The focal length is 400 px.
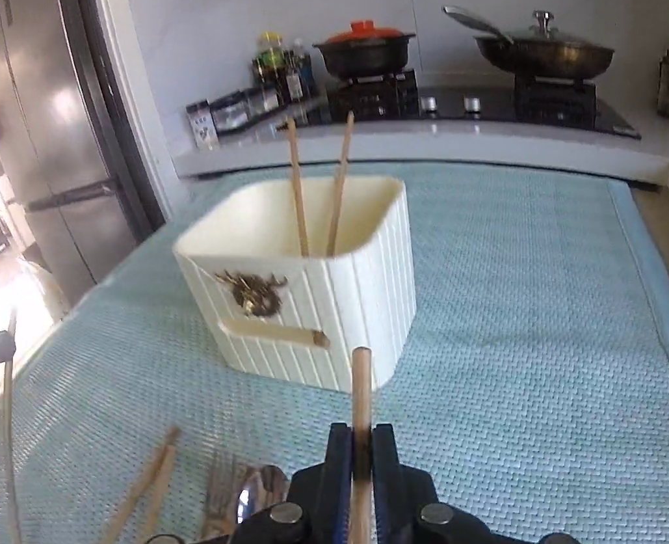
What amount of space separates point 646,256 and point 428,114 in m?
0.51

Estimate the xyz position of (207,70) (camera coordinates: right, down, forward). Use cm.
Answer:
(-34.7, -55.8, 95.7)

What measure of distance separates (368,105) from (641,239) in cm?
67.1

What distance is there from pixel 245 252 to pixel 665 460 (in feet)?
1.26

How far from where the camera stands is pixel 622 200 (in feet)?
1.56

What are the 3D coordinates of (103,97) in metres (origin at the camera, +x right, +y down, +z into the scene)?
(-0.540, -0.426, 0.759)

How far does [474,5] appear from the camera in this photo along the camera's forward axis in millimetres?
912

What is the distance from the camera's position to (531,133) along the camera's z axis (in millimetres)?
592

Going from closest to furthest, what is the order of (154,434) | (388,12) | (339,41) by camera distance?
1. (154,434)
2. (339,41)
3. (388,12)

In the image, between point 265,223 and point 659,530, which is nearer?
point 659,530

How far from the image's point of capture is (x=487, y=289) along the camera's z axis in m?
0.38

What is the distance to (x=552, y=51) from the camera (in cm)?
60.8

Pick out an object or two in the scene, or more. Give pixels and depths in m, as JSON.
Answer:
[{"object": "fork", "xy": [218, 486], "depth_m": 0.248}]

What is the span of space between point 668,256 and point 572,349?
0.791ft

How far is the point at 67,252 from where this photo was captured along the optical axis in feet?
4.25

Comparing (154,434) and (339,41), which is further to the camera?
(339,41)

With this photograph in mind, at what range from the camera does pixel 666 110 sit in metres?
0.73

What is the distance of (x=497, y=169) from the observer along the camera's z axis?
608 millimetres
